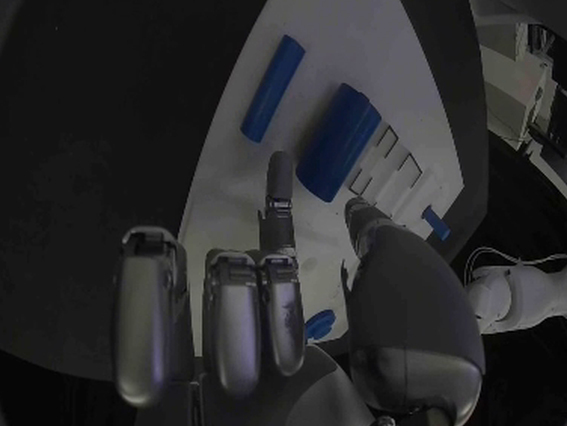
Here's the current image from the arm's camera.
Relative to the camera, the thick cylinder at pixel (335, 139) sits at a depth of 0.119 metres.
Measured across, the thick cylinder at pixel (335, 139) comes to 0.031 metres.
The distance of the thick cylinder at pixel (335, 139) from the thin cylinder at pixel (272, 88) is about 0.045 metres.
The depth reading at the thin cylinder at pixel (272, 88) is 0.097 metres.
